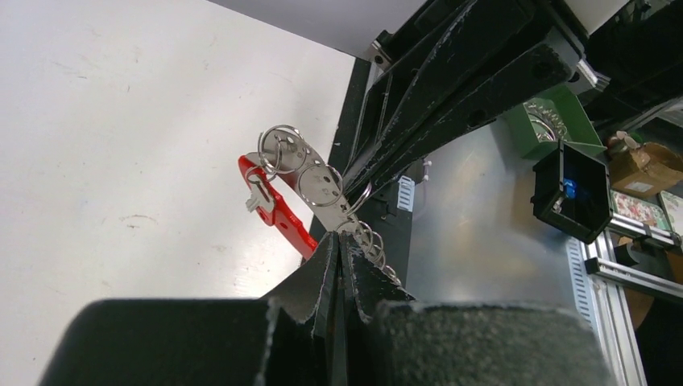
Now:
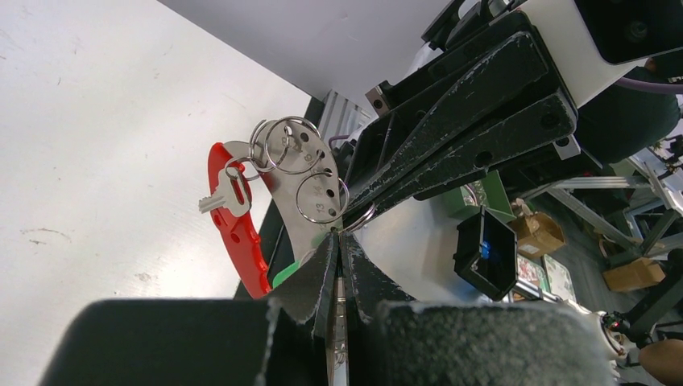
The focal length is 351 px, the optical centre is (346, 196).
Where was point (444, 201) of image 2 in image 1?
[515, 141]
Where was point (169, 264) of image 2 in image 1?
[240, 234]
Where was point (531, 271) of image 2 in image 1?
[645, 212]
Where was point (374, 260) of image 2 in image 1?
[440, 213]
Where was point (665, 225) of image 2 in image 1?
out of view
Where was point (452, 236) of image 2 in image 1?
[528, 178]
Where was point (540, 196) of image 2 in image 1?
[650, 124]
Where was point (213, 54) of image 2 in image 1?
[254, 35]
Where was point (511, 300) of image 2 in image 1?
[606, 242]
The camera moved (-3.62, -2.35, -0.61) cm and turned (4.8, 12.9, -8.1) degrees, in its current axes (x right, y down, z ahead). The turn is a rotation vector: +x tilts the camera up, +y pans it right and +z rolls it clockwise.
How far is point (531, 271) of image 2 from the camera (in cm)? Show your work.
In image 1: (645, 212)
Lens distortion: small
Corrected for the turn = (645, 212) rotated by (-4.8, -12.9, 8.1) degrees = (525, 269)
Shift in x = 525 - 531 = -6 px, too small to triangulate
Estimated depth ~ 254.7 cm
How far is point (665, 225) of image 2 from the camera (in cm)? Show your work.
In image 1: out of view, so can't triangulate
Estimated depth ~ 282.4 cm
